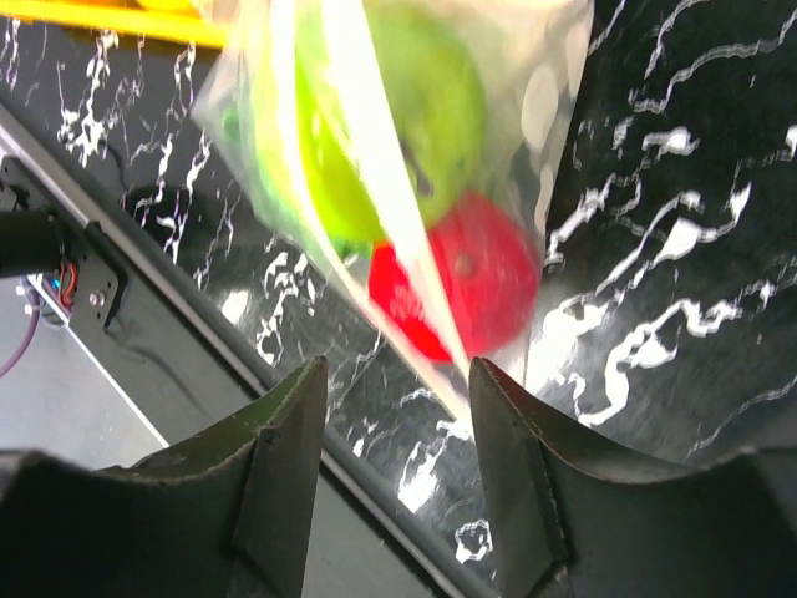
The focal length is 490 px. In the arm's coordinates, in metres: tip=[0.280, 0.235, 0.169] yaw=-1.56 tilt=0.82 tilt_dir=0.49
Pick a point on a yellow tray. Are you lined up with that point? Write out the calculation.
Yellow tray: pixel (172, 28)
Where the gripper would land if lowered vertically: (520, 295)
Offset right in the picture ≈ -0.196 m
Offset up in the picture ≈ 0.160 m
Picture right, in the arm's axes = (cos(yaw), sin(yaw)) = (cos(-1.56), sin(-1.56)) = (0.011, -1.000)
Picture up, in the arm's axes = (-sin(yaw), cos(yaw)) = (1.000, 0.011)
Move = offset right * picture right + offset up * picture up = -0.196 * (0.011, -1.000) + 0.160 * (1.000, 0.011) = (0.158, 0.198) m
Target = tip + move = (0.280, 0.235) + (0.158, 0.198) = (0.438, 0.433) m
Length of the move = sqrt(0.158^2 + 0.198^2) = 0.253 m
Lined up (within 0.02 m)? 0.253 >= 0.02, so no
